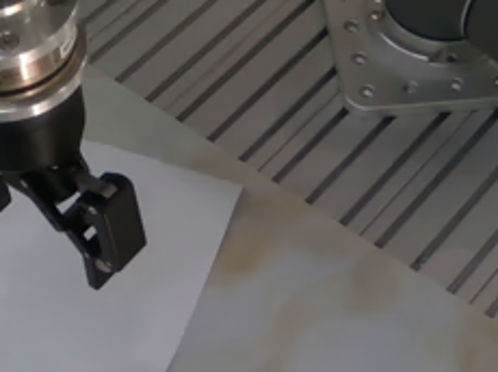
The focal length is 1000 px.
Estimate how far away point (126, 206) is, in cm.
55.9
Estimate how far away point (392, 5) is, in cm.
99.9
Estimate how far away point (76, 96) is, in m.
0.53
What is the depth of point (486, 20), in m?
0.91
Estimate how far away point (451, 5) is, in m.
0.93
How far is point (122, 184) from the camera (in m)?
0.55
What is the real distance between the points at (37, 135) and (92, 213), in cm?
5.3
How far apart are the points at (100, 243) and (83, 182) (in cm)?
3.8
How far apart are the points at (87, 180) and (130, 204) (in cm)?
2.8
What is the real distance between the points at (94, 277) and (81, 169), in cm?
8.5
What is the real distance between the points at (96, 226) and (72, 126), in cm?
5.6
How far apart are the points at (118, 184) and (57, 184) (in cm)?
3.5
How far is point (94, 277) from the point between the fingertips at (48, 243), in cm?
5.3
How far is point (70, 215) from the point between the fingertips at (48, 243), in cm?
7.4
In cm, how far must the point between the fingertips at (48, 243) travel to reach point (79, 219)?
7.6
